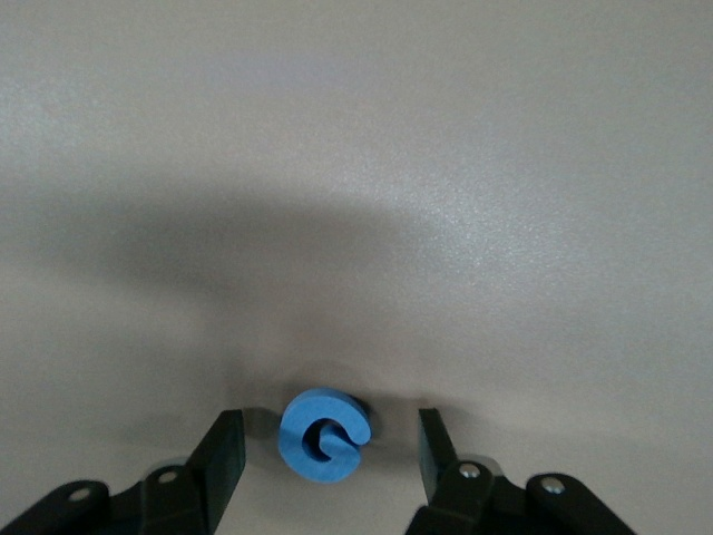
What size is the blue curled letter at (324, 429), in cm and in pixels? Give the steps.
Actual size: about 3.3 cm
Edge pixels: (304, 476), (342, 392)
Apparent size = sqrt((342 - 304)^2 + (476 - 392)^2) = 92 px
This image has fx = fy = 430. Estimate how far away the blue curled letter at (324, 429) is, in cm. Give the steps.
Distance from the camera = focal length * actual size / apparent size = 430 * 3.3 / 92 = 15.4 cm
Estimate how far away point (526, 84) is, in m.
0.150
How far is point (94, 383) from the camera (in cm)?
15.3
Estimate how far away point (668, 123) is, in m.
0.153
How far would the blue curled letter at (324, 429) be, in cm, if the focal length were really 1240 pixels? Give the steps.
Distance from the camera = focal length * actual size / apparent size = 1240 * 3.3 / 92 = 44.5 cm
